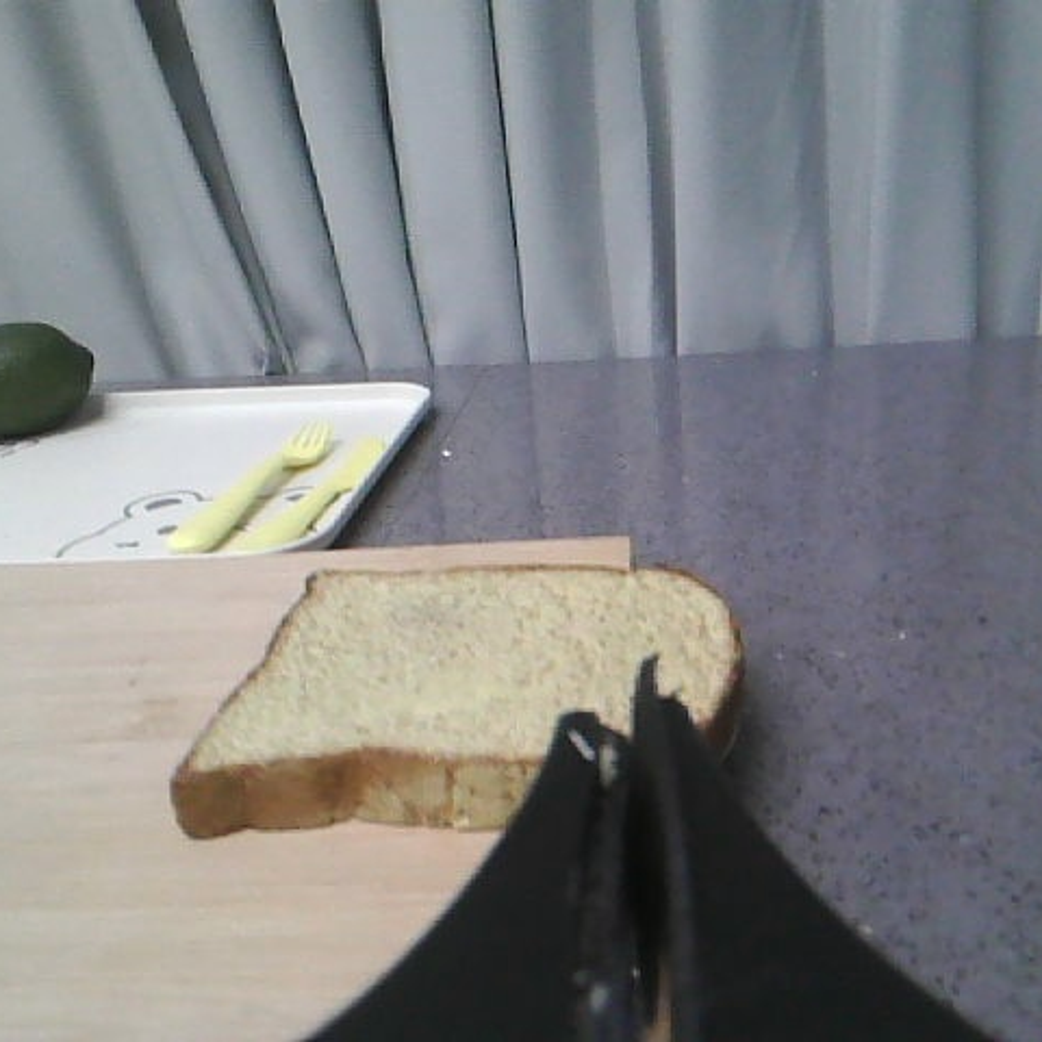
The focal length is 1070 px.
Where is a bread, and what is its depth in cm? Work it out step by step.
Position in the image: (407, 695)
Endpoints: (221, 705), (736, 689)
Size in the image = √((736 − 221)² + (705 − 689)²) = 515 px
Actual size ≈ 13.9 cm
Depth = focal length × actual size ÷ size in the image = 1070 × 13.9 ÷ 515 = 28.9 cm
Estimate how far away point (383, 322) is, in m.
0.776
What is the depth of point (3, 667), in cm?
35.6
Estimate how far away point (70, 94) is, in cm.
72.0
